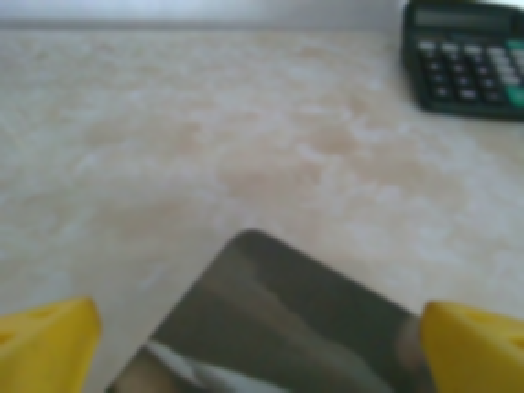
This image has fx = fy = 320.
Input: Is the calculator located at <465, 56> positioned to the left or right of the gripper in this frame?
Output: right
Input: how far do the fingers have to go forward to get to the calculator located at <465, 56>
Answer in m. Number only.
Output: 0.261
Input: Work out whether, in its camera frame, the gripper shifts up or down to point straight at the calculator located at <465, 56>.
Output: up
